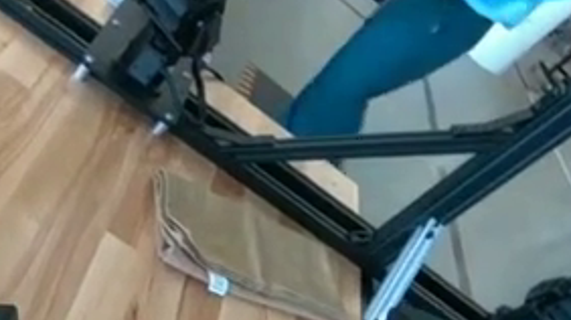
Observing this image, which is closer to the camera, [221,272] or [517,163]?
[221,272]

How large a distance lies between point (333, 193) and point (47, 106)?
0.417 m

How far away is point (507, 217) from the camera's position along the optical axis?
420.8 cm

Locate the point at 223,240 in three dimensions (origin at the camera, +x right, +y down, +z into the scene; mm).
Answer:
(-64, 82, 667)

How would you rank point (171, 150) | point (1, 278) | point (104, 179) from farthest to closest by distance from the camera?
point (171, 150) > point (104, 179) > point (1, 278)

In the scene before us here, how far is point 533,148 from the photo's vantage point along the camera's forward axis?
73.9 cm

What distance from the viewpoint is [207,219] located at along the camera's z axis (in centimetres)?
66.8

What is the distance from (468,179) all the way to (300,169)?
0.714ft

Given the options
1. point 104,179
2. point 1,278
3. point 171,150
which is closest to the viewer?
point 1,278

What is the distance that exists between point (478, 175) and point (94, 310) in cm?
45.4

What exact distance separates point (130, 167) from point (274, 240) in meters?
0.184

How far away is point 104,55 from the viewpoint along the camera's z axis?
711 millimetres

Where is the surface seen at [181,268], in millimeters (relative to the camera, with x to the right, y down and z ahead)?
(-97, 101, 601)

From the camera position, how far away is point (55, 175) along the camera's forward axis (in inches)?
22.53

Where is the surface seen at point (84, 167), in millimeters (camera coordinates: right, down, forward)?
(-192, 6, 607)

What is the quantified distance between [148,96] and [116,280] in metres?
0.255

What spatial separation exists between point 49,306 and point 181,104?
0.321 meters

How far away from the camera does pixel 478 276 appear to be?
340.2 centimetres

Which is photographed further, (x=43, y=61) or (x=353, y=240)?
(x=353, y=240)

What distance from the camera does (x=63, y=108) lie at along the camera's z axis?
64.4cm

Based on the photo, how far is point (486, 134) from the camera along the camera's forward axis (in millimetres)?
743

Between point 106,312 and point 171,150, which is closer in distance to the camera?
point 106,312

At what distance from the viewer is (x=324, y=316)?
70.7 cm
